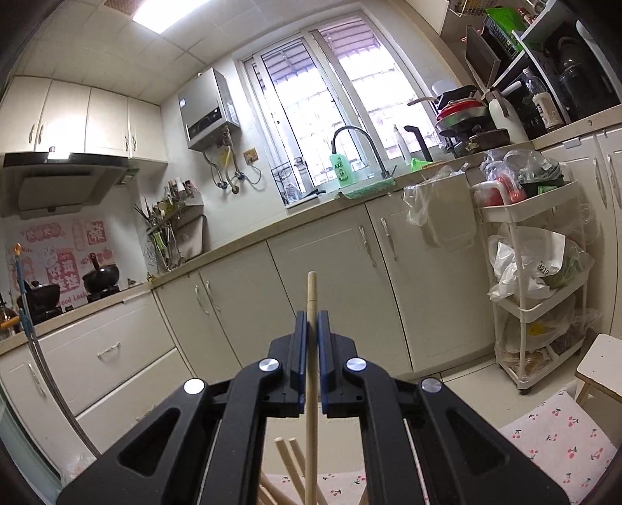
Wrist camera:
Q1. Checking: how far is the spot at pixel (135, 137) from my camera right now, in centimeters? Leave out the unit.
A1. 122.3

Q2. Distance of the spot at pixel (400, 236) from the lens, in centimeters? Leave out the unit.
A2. 74.5

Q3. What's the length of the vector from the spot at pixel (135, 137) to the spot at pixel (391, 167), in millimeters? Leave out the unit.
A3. 1797

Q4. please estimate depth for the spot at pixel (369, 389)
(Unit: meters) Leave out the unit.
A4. 0.067

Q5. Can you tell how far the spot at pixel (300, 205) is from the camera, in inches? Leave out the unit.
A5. 54.7

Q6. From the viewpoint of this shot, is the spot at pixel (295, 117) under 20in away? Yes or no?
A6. No.

